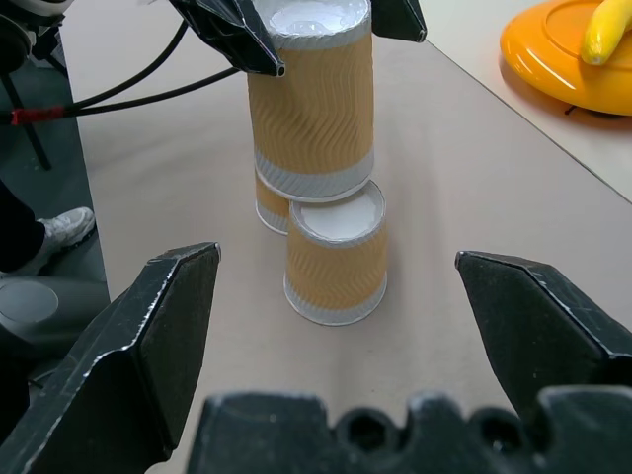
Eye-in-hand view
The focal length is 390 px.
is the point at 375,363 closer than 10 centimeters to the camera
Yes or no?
no

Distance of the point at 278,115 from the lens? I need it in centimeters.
17.7

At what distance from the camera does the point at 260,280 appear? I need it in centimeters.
27.5

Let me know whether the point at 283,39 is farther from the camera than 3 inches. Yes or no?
yes

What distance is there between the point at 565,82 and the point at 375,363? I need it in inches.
11.9

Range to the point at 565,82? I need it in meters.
0.342

